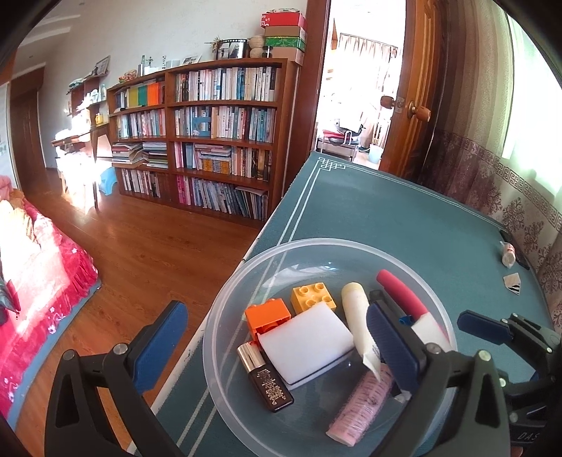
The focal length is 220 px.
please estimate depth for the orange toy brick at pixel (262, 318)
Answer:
approximately 6.0 inches
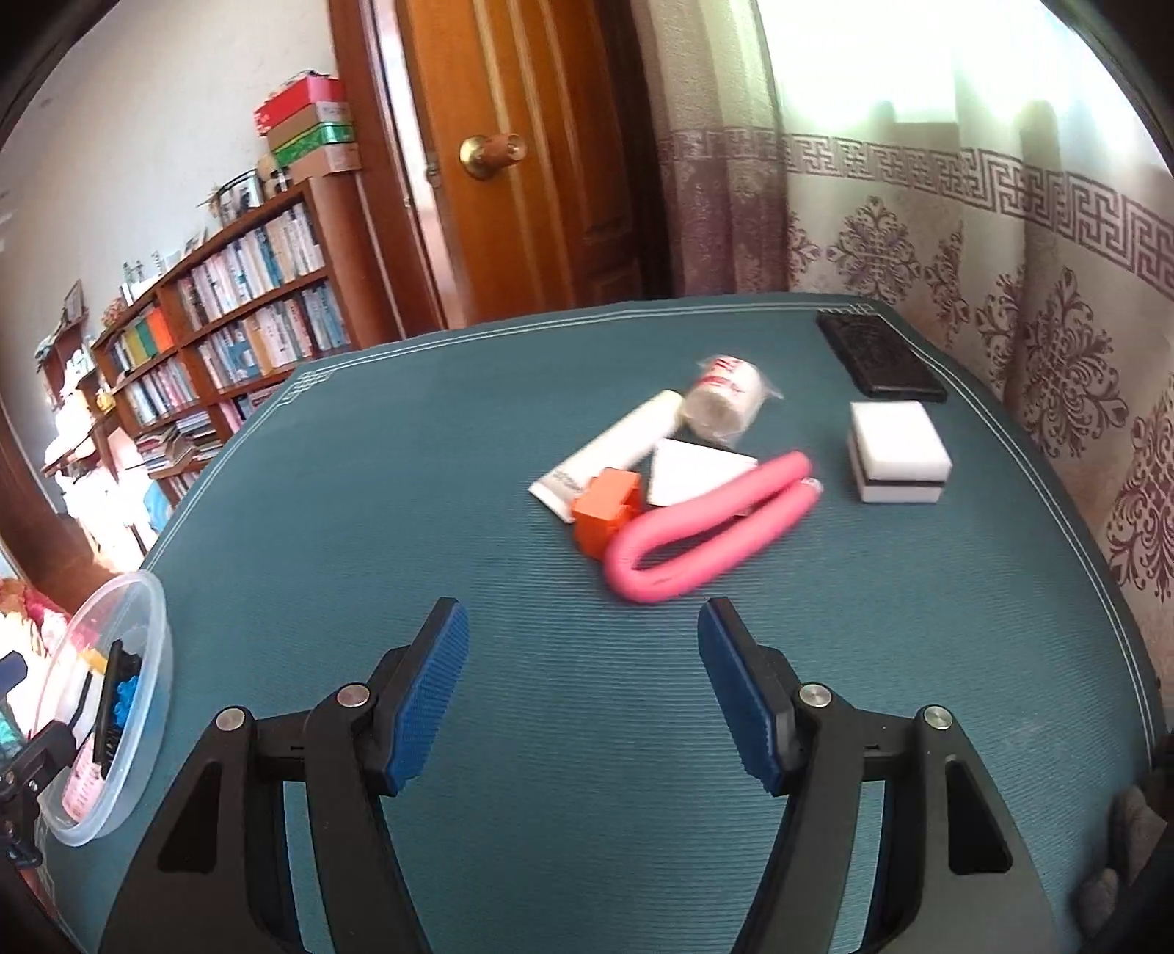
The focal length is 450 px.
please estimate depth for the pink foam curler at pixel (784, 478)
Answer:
approximately 7.9 inches
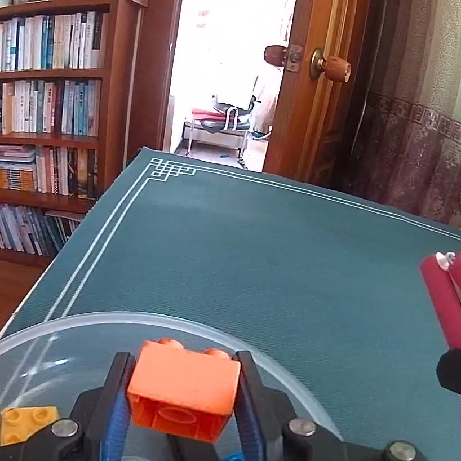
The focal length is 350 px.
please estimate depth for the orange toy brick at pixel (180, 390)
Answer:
approximately 3.8 inches
